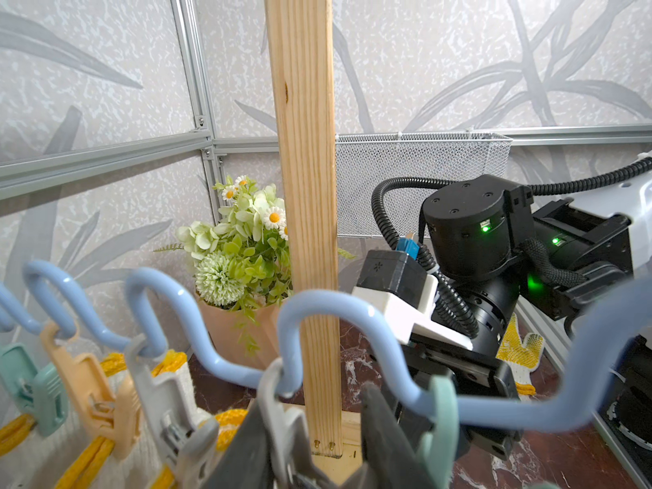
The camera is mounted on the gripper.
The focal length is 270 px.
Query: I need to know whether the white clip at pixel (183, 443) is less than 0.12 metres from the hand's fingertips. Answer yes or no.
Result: Yes
